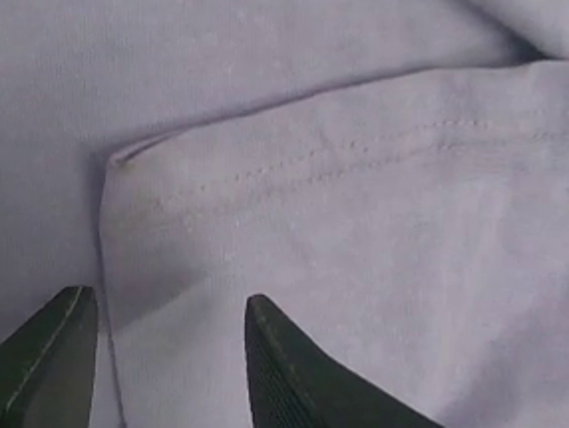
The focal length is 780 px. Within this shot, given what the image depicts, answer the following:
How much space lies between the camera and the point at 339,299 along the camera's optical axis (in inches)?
7.69

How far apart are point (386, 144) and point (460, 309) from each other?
6.4cm

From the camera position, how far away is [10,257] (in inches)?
5.57

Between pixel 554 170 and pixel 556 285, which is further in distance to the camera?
pixel 556 285

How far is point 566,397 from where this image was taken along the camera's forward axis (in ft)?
0.831

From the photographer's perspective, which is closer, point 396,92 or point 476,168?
point 396,92

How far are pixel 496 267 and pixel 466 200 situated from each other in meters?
0.029

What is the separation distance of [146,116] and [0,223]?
0.111ft

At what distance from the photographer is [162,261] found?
161 mm

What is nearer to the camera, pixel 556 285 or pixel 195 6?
pixel 195 6

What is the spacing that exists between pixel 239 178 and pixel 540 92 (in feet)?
0.271

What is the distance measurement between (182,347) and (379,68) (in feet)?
0.246

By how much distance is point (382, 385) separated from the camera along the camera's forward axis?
21.8cm

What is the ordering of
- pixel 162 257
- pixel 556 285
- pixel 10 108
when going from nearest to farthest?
pixel 10 108 < pixel 162 257 < pixel 556 285

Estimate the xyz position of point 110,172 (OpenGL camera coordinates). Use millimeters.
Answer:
(-33, 8, -145)

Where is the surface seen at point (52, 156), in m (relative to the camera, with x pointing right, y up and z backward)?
(-0.042, 0.011, -0.138)

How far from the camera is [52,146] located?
13.7 cm

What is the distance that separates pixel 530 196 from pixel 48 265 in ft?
0.435

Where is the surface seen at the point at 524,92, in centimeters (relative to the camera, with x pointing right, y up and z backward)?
(5.7, 2.9, -19.7)

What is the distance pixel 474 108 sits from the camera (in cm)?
19.2

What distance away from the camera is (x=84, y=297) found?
0.454 feet

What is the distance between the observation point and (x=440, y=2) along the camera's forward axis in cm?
17.5

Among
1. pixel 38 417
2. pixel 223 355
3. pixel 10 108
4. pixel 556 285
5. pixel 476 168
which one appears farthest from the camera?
pixel 556 285
